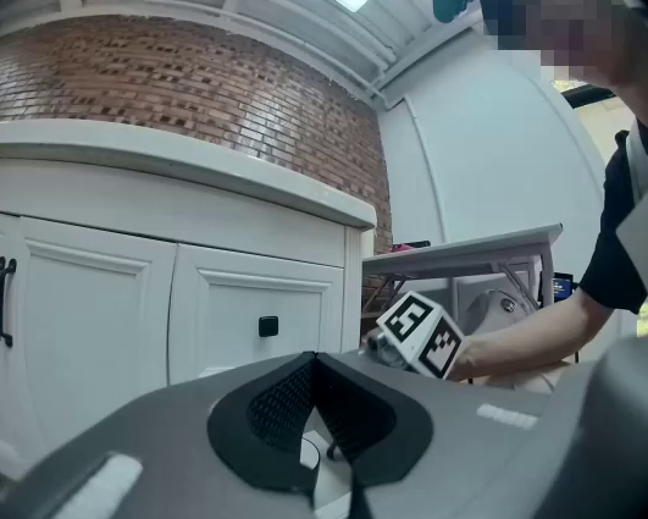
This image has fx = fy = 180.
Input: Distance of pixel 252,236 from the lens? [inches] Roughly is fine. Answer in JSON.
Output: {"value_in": 11}
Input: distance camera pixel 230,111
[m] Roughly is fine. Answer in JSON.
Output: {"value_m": 0.75}
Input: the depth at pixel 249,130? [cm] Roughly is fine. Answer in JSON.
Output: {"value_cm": 81}
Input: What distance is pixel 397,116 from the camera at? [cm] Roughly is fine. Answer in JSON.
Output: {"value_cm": 144}
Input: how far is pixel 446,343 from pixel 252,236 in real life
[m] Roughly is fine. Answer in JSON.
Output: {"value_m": 0.30}
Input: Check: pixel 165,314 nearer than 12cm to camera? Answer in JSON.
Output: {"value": false}
